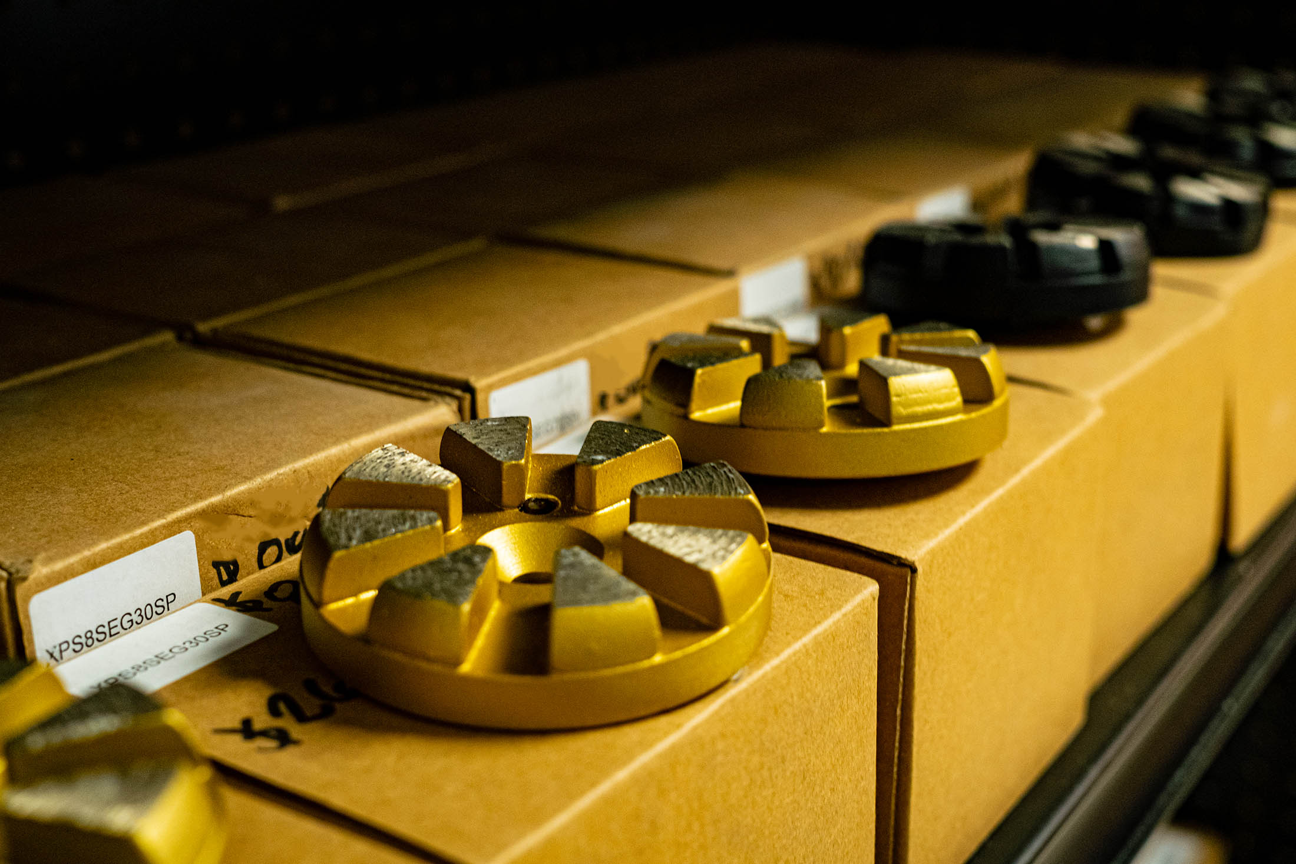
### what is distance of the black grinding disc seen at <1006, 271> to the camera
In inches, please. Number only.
24.3

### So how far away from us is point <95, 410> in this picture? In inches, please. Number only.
20.5

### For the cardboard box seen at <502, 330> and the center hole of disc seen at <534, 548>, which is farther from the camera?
cardboard box

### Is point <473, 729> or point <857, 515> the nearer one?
point <473, 729>

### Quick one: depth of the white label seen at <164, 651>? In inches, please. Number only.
17.3

